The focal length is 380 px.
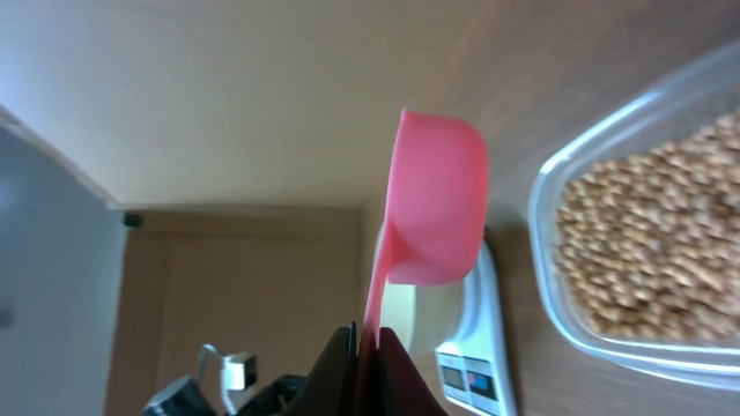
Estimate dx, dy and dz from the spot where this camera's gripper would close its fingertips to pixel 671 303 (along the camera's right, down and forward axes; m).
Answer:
(0.145, 0.011, 0.081)

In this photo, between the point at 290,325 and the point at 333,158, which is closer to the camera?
the point at 333,158

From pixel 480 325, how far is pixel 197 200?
0.998 m

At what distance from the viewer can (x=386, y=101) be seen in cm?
67.5

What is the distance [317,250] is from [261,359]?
36.9 centimetres

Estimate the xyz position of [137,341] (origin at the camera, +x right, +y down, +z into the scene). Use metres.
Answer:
(-0.673, 0.395, 1.092)

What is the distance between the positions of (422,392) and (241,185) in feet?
3.461

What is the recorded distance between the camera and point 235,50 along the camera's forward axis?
0.543 m

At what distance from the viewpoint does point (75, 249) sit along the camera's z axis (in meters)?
2.115

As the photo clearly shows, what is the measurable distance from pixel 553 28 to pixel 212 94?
1.754 ft

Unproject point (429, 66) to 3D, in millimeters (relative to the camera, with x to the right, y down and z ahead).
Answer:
(100, -221, 587)

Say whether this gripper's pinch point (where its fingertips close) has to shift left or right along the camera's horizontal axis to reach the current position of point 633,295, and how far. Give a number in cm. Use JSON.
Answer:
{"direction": "right", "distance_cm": 13.7}

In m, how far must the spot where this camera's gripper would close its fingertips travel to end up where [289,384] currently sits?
0.515

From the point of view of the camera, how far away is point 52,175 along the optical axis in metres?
2.186

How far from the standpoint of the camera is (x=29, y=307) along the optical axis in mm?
2027

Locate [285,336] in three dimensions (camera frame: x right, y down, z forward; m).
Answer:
(-0.247, 0.396, 1.143)

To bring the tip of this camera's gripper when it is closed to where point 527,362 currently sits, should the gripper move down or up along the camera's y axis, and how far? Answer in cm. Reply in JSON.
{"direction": "down", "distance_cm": 11.3}

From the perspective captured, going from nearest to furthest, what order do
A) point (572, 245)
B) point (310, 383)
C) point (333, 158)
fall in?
point (310, 383), point (572, 245), point (333, 158)

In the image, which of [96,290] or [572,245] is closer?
[572,245]

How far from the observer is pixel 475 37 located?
0.474m

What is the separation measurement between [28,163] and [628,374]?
2.930 metres

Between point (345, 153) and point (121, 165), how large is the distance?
1.790 feet

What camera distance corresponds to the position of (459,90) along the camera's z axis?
52.0 cm

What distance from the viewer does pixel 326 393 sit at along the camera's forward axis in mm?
61

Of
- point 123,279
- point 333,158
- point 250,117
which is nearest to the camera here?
point 250,117

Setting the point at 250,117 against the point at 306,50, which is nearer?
the point at 306,50

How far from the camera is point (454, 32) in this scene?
52.0 centimetres
